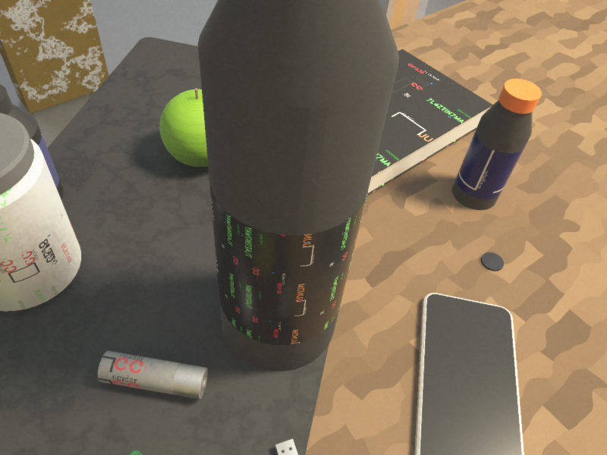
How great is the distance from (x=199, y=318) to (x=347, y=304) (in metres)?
0.12

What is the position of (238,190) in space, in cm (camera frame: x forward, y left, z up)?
(24.5, 3.1, 1.7)

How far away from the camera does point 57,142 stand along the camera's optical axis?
0.51m

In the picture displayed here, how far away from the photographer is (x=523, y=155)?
1.837 feet

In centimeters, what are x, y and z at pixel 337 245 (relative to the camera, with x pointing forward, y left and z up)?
(27.9, -1.8, -1.0)

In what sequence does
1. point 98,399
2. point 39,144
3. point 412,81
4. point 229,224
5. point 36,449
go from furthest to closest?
point 412,81, point 39,144, point 98,399, point 36,449, point 229,224

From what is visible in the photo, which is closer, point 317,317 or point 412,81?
point 317,317

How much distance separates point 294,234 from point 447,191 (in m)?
0.30

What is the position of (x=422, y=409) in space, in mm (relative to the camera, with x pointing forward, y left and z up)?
(360, -82, -126)

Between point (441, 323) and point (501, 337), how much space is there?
0.05 m

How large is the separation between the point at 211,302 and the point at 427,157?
27.5 centimetres

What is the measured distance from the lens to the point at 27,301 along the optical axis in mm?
381

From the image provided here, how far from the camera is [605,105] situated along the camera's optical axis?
2.084 feet

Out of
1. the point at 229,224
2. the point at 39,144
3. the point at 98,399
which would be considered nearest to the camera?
the point at 229,224

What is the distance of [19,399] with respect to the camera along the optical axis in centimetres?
34.9

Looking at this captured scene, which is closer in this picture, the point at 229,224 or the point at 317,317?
the point at 229,224

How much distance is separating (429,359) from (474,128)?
0.30 metres

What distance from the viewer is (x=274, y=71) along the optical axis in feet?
0.64

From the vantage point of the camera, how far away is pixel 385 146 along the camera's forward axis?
0.51m

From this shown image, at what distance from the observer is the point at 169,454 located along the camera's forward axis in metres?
0.33

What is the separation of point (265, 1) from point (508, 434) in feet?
1.04

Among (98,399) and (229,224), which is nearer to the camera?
(229,224)

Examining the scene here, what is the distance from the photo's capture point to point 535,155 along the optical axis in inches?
22.11
